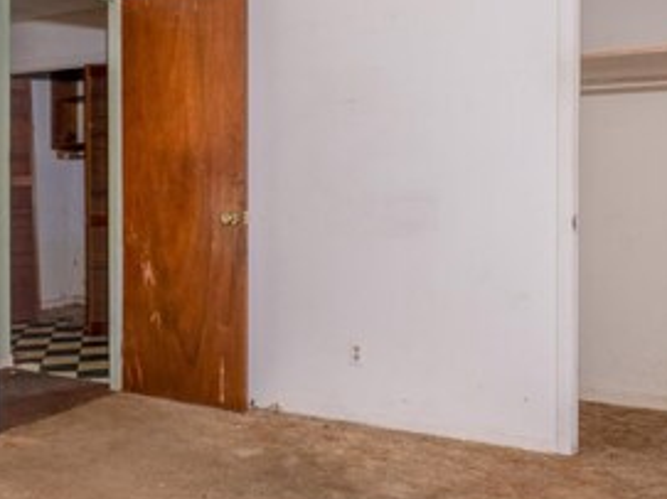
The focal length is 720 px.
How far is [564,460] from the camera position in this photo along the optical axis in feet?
9.21

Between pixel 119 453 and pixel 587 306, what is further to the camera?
pixel 587 306

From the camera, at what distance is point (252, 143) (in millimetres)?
3527

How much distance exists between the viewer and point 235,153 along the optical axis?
3345mm

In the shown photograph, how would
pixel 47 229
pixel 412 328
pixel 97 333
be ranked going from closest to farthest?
pixel 412 328
pixel 97 333
pixel 47 229

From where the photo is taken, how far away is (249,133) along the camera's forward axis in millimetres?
3522

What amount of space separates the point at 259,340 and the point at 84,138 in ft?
9.05

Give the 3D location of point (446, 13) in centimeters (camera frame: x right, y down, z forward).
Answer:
(49, -102, 304)

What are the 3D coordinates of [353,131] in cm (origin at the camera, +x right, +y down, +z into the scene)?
(9, -55, 327)

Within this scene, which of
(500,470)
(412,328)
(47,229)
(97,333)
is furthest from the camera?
(47,229)

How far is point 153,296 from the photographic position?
3636mm

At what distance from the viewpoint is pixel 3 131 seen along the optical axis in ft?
13.3

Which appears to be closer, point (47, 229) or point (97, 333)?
point (97, 333)

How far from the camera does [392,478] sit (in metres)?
2.65

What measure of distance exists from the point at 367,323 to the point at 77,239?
4152 mm

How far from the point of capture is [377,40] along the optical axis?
3.19 metres

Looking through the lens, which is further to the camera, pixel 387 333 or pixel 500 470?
pixel 387 333

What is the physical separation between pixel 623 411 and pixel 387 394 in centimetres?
119

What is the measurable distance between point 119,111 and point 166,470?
6.24 feet

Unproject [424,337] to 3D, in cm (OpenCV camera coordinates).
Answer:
(40, 39, 317)

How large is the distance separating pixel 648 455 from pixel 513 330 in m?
0.71

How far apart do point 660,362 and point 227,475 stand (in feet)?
7.26

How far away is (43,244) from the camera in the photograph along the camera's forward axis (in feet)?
20.4
